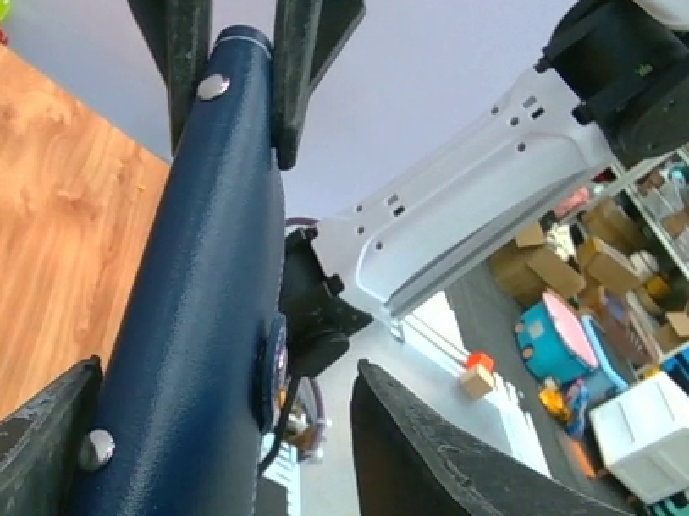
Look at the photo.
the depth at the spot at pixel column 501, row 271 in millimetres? 4461
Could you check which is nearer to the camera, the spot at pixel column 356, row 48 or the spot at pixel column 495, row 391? spot at pixel column 356, row 48
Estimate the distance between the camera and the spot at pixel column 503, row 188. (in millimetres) 485
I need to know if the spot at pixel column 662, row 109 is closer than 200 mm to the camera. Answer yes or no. no
